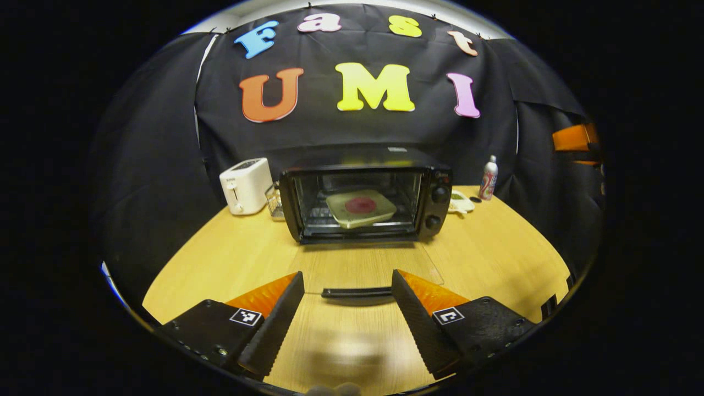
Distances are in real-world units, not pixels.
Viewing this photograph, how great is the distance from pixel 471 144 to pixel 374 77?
0.558m

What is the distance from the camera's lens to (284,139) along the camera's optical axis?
62.7cm

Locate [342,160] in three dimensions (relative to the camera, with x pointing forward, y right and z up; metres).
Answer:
(0.323, -0.013, 0.089)

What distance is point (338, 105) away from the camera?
0.585 metres

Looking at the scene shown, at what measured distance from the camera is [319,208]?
41.5 cm

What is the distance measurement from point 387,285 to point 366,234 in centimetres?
12.7

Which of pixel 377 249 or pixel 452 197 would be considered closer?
pixel 377 249

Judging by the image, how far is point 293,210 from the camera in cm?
32.8

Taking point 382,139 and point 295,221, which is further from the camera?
point 382,139

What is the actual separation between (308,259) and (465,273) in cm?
30.9

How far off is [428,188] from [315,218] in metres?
0.247

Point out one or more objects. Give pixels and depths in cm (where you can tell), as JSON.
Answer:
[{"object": "light wooden counter", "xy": [495, 258]}, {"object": "white toaster", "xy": [245, 185], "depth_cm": 44.1}, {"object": "black electric oven", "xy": [366, 195], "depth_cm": 43.7}, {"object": "dark door handle", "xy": [357, 292], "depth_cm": 22.7}]

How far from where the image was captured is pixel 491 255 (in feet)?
0.911

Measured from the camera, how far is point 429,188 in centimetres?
29.0

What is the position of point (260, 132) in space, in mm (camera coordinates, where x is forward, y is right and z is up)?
(605, -369, 329)

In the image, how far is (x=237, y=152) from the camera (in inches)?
24.90

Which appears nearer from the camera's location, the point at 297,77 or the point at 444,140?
the point at 297,77

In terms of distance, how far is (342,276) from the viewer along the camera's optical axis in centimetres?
28.6
